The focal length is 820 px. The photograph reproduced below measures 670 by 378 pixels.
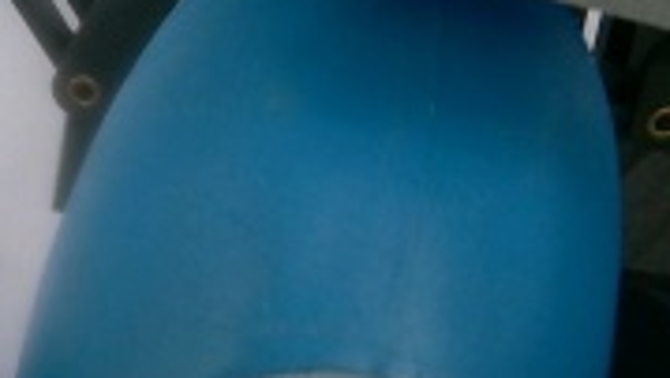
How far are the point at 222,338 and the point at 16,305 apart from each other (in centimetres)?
32.6

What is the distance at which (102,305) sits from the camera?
72mm

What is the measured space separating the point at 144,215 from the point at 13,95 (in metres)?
0.297

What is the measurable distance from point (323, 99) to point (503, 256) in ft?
0.069

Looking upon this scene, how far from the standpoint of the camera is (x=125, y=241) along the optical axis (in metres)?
0.073

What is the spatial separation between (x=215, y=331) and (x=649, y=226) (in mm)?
481

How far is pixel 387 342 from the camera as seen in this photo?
69 mm

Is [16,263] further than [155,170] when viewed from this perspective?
Yes

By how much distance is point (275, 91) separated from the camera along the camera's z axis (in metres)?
0.076

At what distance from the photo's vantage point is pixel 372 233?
7.2 cm

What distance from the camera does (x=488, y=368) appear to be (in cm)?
7.3

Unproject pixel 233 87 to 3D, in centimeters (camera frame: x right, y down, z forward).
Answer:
(-1.0, -0.9, 7.7)

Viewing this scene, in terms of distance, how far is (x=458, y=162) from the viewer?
0.076 metres

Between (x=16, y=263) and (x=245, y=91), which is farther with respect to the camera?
(x=16, y=263)

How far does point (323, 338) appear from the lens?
0.068 metres

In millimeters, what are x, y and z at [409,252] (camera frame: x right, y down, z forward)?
(6, 6, 72)

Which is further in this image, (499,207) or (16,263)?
(16,263)

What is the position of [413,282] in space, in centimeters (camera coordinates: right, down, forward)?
(0.6, 0.8, 7.1)

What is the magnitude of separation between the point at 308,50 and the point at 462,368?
0.032m

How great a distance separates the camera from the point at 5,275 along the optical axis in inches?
13.98

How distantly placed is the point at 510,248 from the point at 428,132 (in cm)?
1.2
